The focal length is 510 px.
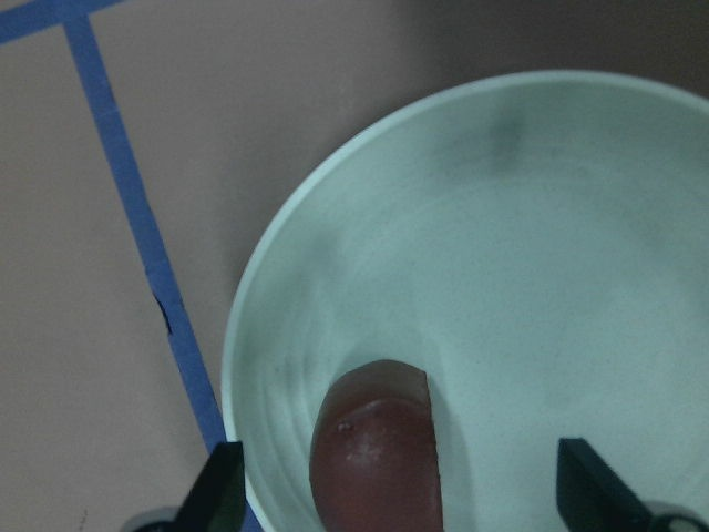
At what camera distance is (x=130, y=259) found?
18.7 cm

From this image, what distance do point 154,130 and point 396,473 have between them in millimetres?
138

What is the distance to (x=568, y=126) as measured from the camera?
0.153m

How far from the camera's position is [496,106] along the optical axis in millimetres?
148

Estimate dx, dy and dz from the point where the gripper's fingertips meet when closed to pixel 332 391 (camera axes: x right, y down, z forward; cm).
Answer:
(-2.1, -1.5, 1.4)

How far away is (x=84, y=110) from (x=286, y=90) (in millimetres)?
72

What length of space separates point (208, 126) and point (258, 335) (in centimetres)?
7.3

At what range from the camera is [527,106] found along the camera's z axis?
0.148 meters

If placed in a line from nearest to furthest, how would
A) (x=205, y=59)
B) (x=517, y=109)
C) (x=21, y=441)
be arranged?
(x=517, y=109) < (x=205, y=59) < (x=21, y=441)

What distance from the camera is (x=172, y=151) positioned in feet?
0.583

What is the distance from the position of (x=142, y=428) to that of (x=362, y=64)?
15.9cm

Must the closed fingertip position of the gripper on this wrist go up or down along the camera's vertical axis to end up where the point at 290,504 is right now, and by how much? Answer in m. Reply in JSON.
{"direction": "down", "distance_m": 0.026}

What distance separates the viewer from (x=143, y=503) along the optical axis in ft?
0.678

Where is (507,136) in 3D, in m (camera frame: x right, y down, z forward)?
(0.046, -0.039, 0.157)

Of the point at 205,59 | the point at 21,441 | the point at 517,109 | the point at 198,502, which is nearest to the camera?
the point at 198,502

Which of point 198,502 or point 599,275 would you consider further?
point 599,275

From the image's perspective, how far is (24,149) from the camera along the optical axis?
182mm

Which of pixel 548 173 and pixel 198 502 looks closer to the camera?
pixel 198 502

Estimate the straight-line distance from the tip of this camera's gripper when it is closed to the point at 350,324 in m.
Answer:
0.045

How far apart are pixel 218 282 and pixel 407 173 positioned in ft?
0.257

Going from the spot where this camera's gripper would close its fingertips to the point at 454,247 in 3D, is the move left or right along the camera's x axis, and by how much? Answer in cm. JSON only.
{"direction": "right", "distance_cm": 2.0}

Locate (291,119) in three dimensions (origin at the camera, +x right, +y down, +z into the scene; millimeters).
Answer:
(-23, -49, 172)

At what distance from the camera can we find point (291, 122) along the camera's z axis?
17.2cm

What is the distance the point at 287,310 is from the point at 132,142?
0.080 meters

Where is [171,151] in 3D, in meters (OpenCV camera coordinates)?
(-0.065, -0.039, 0.178)

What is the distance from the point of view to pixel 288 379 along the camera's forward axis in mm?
183

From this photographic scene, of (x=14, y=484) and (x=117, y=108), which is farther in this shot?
(x=14, y=484)
